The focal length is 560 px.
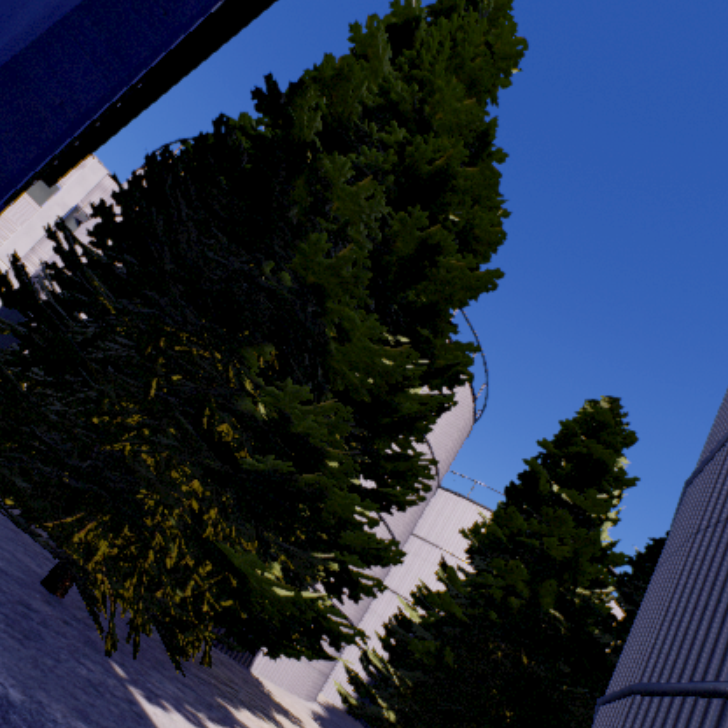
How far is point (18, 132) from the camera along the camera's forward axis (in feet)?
10.6

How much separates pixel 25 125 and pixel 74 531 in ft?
14.9

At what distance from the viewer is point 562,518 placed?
14.9 m

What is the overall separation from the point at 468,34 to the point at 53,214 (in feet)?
81.1

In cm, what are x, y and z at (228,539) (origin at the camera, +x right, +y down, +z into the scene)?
(-179, 229, 693)

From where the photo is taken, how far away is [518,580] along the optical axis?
14000 mm

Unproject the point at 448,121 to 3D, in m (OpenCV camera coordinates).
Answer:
(1.26, -3.84, 9.50)

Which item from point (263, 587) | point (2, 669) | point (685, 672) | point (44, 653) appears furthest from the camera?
point (263, 587)

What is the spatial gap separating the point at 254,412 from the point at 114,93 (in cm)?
385

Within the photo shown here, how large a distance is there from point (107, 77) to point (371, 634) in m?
27.9

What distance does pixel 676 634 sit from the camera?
17.7 ft

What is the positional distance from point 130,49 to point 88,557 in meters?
5.15

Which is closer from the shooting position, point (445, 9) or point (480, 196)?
point (445, 9)

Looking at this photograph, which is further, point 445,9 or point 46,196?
point 46,196

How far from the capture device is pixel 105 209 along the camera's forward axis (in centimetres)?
692

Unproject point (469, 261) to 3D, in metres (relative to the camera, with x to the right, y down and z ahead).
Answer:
(2.19, -2.19, 12.88)

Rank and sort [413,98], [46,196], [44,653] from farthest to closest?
[46,196] > [413,98] > [44,653]

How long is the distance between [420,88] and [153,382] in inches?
283

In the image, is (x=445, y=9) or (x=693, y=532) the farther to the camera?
(x=445, y=9)

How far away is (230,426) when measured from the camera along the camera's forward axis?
750 centimetres

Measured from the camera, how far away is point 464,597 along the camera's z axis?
1508 cm

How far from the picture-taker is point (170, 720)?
5.35 metres

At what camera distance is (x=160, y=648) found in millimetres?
8548
